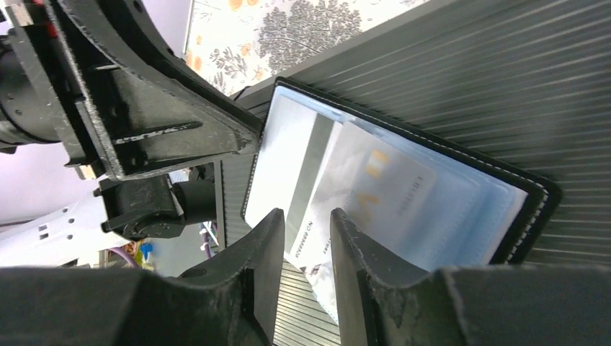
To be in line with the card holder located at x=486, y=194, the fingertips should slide 6.3 cm to the right.
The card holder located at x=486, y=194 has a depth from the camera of 10.8 cm.
